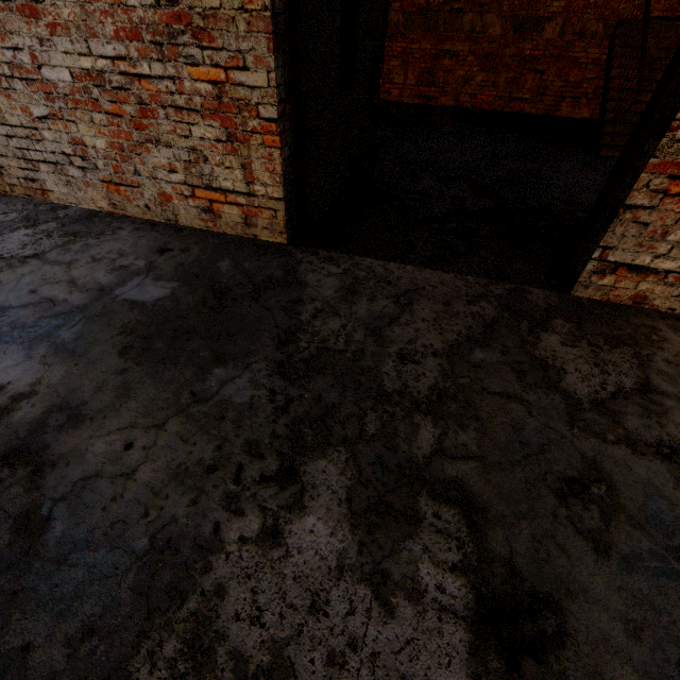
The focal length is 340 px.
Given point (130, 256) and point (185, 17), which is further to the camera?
point (130, 256)

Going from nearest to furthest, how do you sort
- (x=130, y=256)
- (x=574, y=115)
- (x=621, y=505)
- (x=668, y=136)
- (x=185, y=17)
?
(x=621, y=505) < (x=668, y=136) < (x=185, y=17) < (x=130, y=256) < (x=574, y=115)

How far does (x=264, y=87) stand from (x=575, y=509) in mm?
3059

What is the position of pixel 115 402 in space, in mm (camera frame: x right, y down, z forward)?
(-1175, 325, 1778)

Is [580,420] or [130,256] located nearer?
[580,420]

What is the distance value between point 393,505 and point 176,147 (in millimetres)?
3121

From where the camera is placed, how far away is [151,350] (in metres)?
2.07

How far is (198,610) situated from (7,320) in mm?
2243

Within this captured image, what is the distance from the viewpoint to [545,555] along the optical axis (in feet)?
4.35

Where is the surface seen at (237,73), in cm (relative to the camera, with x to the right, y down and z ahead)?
(-71, -185, 236)

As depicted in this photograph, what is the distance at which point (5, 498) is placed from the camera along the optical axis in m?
1.41

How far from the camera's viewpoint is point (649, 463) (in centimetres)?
163

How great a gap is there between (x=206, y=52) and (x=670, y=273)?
3573 mm

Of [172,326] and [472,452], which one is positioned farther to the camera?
[172,326]

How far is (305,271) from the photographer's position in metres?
2.79

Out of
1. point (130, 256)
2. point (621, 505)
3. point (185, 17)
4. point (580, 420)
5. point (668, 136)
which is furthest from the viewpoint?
point (130, 256)

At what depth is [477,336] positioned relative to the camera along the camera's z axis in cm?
227

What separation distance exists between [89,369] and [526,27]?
31.9ft

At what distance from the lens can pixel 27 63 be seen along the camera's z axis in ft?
8.96

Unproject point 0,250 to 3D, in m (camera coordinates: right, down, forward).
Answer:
(-2.85, -0.76, 2.86)

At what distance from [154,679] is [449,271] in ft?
9.42

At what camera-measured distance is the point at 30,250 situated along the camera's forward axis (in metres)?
2.88

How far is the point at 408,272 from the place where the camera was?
284cm
